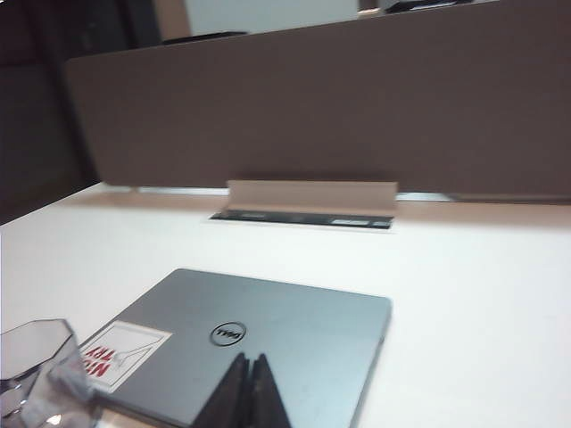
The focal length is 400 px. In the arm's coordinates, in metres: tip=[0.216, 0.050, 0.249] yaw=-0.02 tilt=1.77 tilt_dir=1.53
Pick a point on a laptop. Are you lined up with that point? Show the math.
Laptop: pixel (319, 336)
Where the gripper would land if it went straight down: below the picture
Offset right in the picture ≈ 0.015 m
Offset up in the picture ≈ 0.286 m
Picture right, in the arm's axes = (cos(yaw), sin(yaw)) = (cos(-0.02), sin(-0.02)) = (1.000, -0.020)
Picture up, in the arm's axes = (-sin(yaw), cos(yaw)) = (0.020, 1.000)
Move = offset right * picture right + offset up * picture up = 0.015 * (1.000, -0.020) + 0.286 * (0.020, 1.000) = (0.021, 0.286) m
Target = tip + move = (0.216, 0.050) + (0.021, 0.286) = (0.237, 0.336) m
Distance to move = sqrt(0.021^2 + 0.286^2) = 0.287 m
Lined up (within 0.02 m)? 0.287 >= 0.02, so no
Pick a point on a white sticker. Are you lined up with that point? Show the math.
White sticker: pixel (118, 351)
Where the gripper would land if it went straight down: below the picture
Offset right in the picture ≈ -0.208 m
Offset up in the picture ≈ 0.291 m
Picture right, in the arm's axes = (cos(yaw), sin(yaw)) = (cos(-0.02), sin(-0.02)) = (1.000, -0.020)
Picture up, in the arm's axes = (-sin(yaw), cos(yaw)) = (0.020, 1.000)
Move = offset right * picture right + offset up * picture up = -0.208 * (1.000, -0.020) + 0.291 * (0.020, 1.000) = (-0.202, 0.295) m
Target = tip + move = (0.216, 0.050) + (-0.202, 0.295) = (0.014, 0.345) m
Distance to move = sqrt((-0.202)^2 + 0.295^2) = 0.358 m
Lined up (within 0.02 m)? 0.358 >= 0.02, so no
